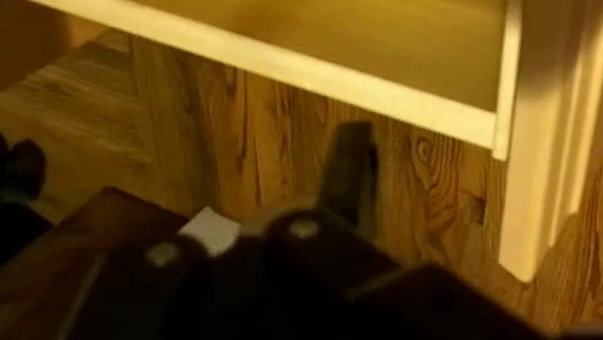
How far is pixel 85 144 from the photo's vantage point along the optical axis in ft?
7.115

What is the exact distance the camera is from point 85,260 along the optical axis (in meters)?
2.069

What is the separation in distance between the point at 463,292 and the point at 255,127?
1670 mm

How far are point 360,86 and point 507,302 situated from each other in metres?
1.468

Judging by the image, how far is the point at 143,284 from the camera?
0.108 meters

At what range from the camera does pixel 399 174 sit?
1.606 metres

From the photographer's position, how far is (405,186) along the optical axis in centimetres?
161.5

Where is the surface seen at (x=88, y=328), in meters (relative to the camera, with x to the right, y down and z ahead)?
(-0.024, 0.018, 0.101)

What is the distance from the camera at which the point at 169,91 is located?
1843 mm

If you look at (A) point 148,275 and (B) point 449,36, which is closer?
(A) point 148,275

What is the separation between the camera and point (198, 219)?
2.060 metres

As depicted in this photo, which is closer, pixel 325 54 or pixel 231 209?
pixel 325 54

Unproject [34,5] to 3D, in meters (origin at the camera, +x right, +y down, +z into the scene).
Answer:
(-0.124, -0.078, 0.396)

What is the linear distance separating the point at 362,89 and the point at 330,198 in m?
0.166

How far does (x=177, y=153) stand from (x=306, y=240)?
1.876 meters

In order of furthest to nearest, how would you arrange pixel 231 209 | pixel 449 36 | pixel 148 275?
1. pixel 231 209
2. pixel 449 36
3. pixel 148 275

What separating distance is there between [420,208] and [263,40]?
134.9 cm

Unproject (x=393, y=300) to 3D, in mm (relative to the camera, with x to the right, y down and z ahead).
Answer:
(11, 15, 94)

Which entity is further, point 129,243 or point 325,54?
point 129,243

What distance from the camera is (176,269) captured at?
0.364 feet

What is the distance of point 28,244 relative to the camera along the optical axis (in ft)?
7.227

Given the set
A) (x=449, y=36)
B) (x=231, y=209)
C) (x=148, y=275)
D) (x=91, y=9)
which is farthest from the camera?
(x=231, y=209)
